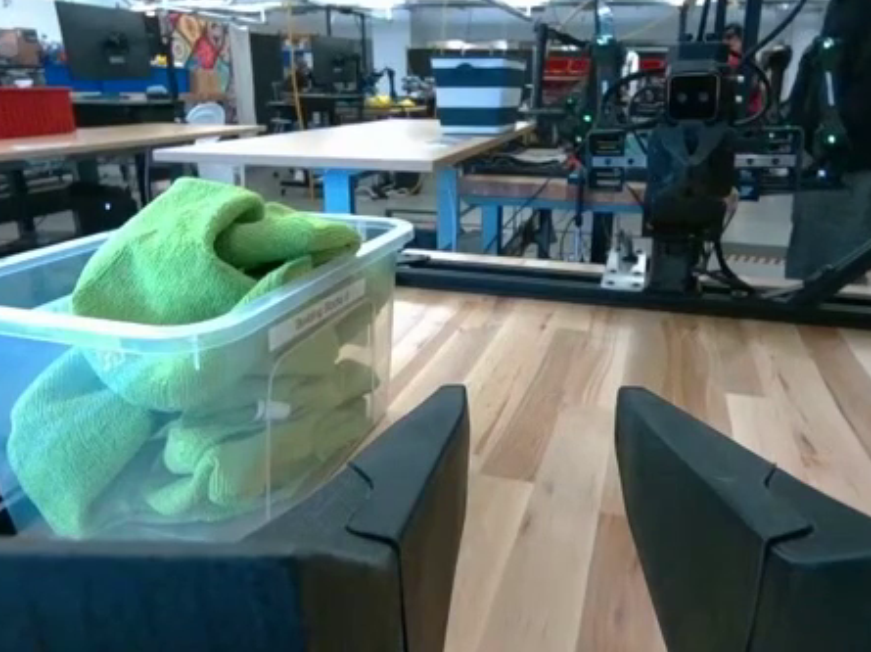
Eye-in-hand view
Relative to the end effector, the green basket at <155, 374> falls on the left.
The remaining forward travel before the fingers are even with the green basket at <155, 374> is 5.9 inches.
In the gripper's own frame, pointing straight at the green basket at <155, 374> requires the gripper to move down.
